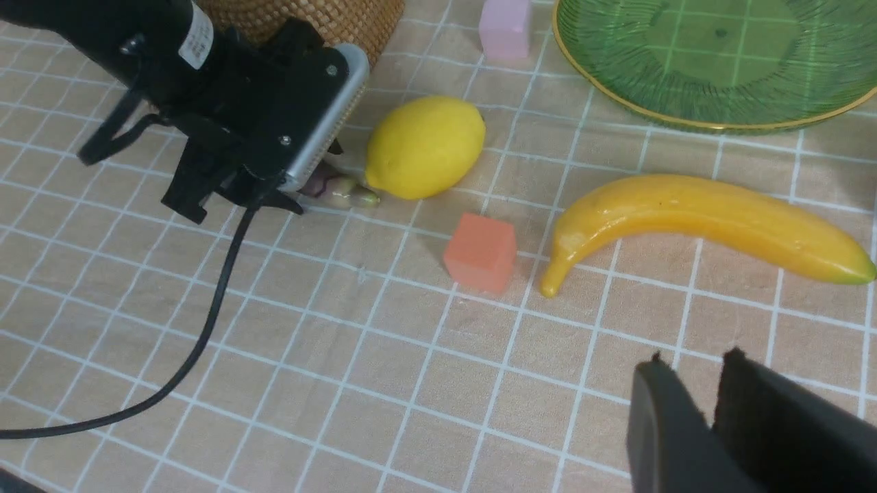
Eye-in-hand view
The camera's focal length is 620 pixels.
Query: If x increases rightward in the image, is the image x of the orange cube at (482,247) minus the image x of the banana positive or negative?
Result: negative
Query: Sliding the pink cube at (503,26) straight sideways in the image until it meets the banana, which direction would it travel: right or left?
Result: right
